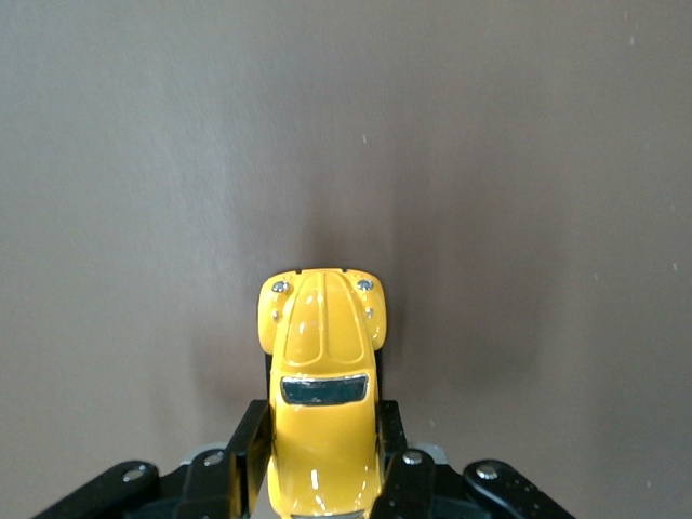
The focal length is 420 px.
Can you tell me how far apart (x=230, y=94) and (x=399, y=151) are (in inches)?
2.66

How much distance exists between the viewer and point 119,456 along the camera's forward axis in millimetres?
173

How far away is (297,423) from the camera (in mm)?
138

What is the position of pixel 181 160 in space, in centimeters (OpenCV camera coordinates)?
(-6.4, -3.9, 15.9)

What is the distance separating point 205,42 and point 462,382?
169 millimetres

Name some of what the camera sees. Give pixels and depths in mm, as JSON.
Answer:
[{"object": "yellow beetle car", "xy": [321, 406], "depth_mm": 138}]

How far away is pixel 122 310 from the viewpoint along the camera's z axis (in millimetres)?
165

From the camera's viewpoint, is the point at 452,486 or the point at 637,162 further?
the point at 637,162

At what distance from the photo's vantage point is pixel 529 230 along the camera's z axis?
6.80 inches

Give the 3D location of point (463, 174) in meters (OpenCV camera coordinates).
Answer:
(0.046, -0.036, 0.168)

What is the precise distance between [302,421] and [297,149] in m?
0.099

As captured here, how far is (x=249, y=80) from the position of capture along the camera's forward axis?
156 mm

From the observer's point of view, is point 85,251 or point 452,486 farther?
point 85,251

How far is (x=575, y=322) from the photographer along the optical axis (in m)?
0.179

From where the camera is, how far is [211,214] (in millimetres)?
162

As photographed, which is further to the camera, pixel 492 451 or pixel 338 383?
pixel 492 451

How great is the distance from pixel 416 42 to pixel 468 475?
149 mm

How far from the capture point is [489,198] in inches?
6.68
